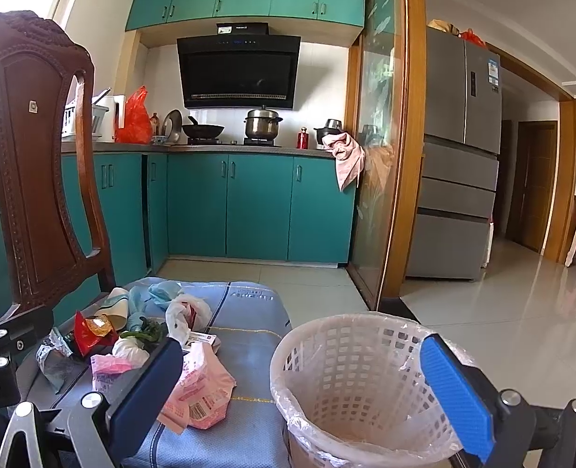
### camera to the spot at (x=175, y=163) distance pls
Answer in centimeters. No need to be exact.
Somewhere near 176 cm.

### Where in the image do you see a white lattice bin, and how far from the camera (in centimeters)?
(x=353, y=402), 44 cm

